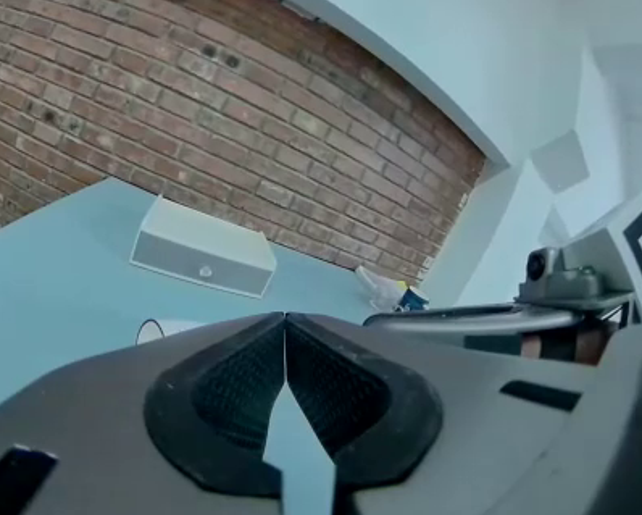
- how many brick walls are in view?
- There is one brick wall.
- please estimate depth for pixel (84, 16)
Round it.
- around 25cm
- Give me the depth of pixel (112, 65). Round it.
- around 35cm
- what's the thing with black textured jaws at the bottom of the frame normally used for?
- gripping and picking up objects
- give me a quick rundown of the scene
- A tilted view over a gripper looks across a pale blue surface toward a brick wall. A white and grey box-like object with a round spot on its front sits on the surface, with a white cylindrical item nearer the gripper and some clear plastic off to the right. White walls fill the upper right, and a small camera-like device is mounted at the right side.
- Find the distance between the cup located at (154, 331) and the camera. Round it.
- around 20cm
